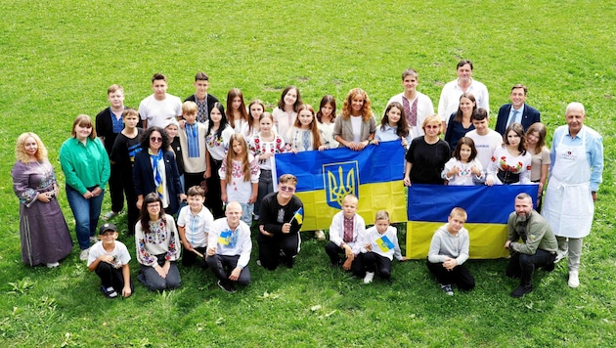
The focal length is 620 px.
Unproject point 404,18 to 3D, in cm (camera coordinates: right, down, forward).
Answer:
(350, -566, 2253)

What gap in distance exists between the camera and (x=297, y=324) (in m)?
8.52

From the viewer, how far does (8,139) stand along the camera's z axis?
46.9 feet

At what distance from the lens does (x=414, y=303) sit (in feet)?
29.2

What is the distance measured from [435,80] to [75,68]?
35.2ft

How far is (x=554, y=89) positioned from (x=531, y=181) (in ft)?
25.8

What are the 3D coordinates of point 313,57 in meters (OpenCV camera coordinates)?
(0.17, -3.61, 19.19)

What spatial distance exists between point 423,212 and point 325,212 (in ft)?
5.39

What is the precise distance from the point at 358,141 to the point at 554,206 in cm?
323

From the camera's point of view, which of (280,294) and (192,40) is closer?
(280,294)

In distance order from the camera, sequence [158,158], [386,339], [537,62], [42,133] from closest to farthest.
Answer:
[386,339] → [158,158] → [42,133] → [537,62]

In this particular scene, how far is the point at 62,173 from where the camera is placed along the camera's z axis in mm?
12844

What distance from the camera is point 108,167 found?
10.1 metres

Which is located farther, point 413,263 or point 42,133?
point 42,133

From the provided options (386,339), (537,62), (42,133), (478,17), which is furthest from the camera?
(478,17)

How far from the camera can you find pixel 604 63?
60.0 ft

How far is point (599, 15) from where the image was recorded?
2255 cm

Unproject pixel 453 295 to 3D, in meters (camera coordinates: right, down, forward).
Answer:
(2.12, 1.77, 9.04)

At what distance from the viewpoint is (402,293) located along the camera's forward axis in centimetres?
912

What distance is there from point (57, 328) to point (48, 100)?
9840 mm

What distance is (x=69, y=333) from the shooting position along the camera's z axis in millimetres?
8289

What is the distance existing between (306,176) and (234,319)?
2808 mm
